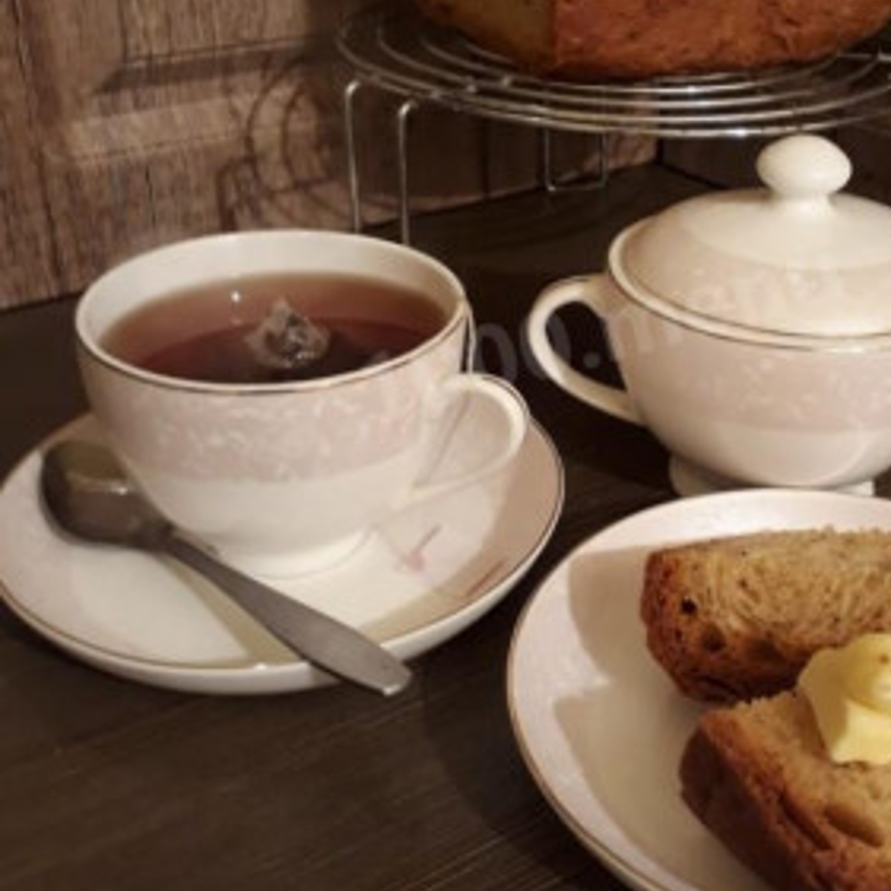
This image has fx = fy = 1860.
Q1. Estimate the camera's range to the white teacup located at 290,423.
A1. 18.2 inches

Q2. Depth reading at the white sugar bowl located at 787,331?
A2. 20.3 inches

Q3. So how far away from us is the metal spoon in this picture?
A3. 19.9 inches

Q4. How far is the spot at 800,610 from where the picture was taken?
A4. 18.7 inches

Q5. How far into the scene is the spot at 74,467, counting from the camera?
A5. 20.5 inches

